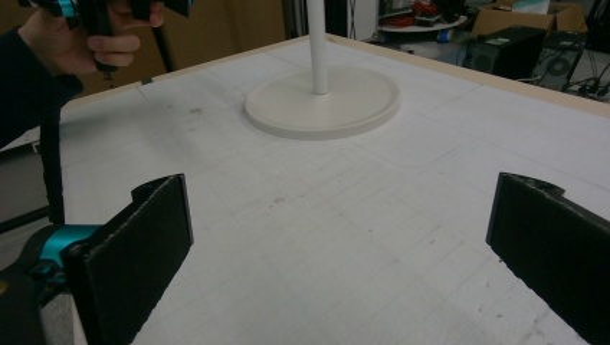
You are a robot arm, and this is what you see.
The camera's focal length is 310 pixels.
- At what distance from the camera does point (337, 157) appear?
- 31.9 centimetres.
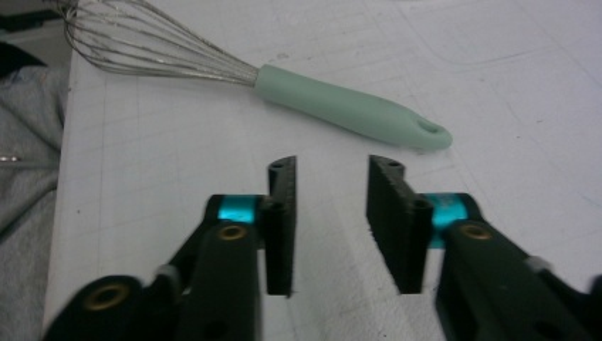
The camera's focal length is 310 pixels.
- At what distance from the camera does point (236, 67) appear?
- 23.4 centimetres.
